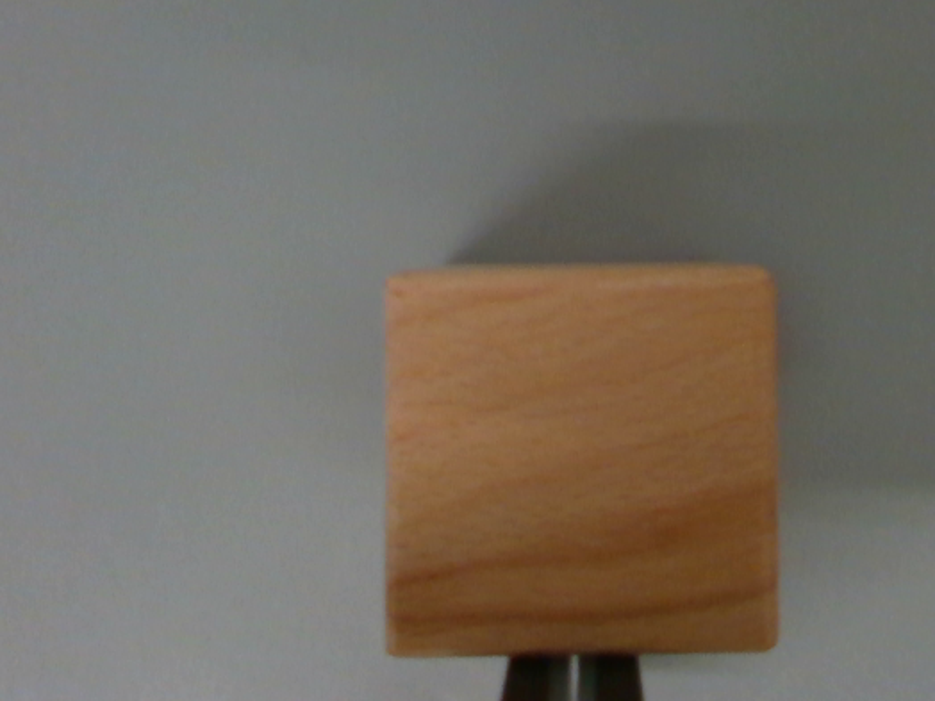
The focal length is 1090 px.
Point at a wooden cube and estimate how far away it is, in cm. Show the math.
Location: (584, 411)
Edge pixels: (388, 460), (777, 458)
Apparent span = sqrt((777 - 388)^2 + (460 - 458)^2) = 389 px
Physical span ≈ 4.2 cm
Distance = focal length * physical span / apparent span = 1090 * 4.2 / 389 = 11.8 cm
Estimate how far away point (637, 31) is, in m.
0.16
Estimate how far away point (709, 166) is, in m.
0.16
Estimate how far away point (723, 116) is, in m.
0.16
